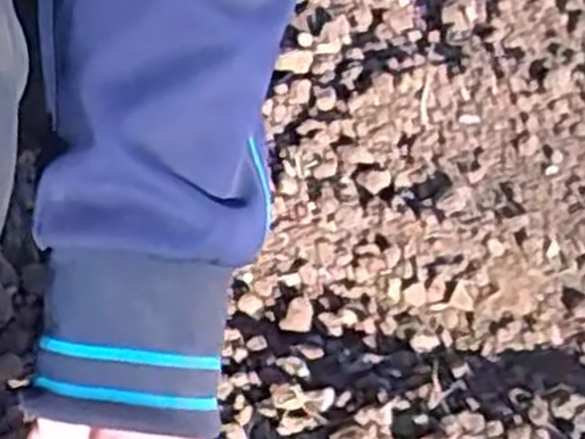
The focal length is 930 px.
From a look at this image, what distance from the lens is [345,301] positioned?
23.82 inches

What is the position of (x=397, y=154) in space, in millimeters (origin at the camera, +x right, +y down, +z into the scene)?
(73, -47, 686)

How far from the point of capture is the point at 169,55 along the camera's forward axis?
0.320 metres

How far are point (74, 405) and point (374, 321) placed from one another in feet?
0.956

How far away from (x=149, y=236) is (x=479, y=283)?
340 millimetres

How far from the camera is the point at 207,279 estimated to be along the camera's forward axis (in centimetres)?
34.0

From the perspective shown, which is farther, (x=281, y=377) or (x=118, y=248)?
(x=281, y=377)

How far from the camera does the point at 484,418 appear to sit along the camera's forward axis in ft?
1.774

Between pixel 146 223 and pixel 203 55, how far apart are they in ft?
0.208

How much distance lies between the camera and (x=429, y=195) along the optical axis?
66.1 centimetres

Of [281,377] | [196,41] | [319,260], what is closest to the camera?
[196,41]

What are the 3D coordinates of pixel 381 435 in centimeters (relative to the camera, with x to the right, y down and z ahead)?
(4.6, 11.5, 51.9)

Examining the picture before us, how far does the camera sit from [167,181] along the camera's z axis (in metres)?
0.328

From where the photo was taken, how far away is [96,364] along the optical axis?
34.1cm

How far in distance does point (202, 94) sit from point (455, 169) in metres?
0.379

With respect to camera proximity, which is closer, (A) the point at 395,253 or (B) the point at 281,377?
(B) the point at 281,377

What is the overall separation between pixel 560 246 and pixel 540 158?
0.076m

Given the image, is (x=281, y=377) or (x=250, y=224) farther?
(x=281, y=377)

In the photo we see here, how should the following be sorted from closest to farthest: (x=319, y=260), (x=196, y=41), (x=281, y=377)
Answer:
(x=196, y=41) < (x=281, y=377) < (x=319, y=260)

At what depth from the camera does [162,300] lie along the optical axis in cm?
33.5

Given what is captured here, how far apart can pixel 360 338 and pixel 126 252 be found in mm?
276

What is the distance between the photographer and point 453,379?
22.48 inches

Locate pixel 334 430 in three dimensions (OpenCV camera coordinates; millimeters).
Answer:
(21, 113, 519)
